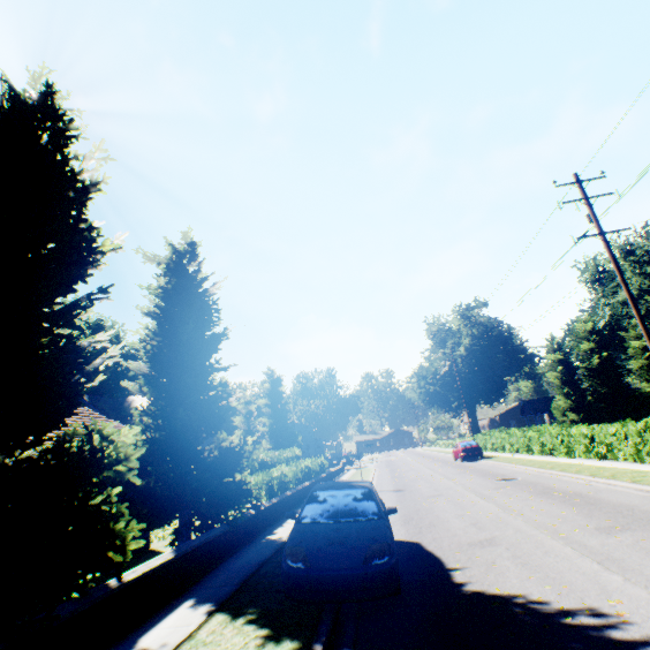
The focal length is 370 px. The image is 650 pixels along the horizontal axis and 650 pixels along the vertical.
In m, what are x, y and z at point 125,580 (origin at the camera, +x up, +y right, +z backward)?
(-4.29, -3.37, -6.25)

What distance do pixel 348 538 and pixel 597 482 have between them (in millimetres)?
12617

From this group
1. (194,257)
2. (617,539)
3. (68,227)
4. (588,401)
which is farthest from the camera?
(588,401)

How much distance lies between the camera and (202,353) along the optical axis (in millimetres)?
12029

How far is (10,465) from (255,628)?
16.1ft

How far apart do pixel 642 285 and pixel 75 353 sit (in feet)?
226

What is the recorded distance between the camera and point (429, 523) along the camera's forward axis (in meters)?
10.9

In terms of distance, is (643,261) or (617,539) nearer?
(617,539)

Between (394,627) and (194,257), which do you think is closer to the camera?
(394,627)

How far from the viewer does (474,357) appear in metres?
57.0

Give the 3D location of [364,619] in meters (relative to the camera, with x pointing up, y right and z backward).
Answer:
(-4.33, 0.58, -5.51)

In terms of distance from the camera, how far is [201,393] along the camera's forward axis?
39.9 ft

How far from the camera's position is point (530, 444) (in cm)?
2734

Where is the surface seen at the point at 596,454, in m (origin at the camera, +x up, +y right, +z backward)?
(-6.69, 13.98, -19.26)

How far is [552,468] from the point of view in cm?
1860

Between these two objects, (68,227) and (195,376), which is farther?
(195,376)

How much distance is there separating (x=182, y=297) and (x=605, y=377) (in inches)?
1923

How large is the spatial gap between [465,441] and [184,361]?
28.4 meters

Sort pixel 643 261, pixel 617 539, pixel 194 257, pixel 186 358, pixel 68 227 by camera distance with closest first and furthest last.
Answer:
pixel 68 227 < pixel 617 539 < pixel 186 358 < pixel 194 257 < pixel 643 261

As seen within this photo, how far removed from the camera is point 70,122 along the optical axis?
720 centimetres

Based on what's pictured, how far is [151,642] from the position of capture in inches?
215

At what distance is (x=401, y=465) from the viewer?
128ft

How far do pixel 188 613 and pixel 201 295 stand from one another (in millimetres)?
8821
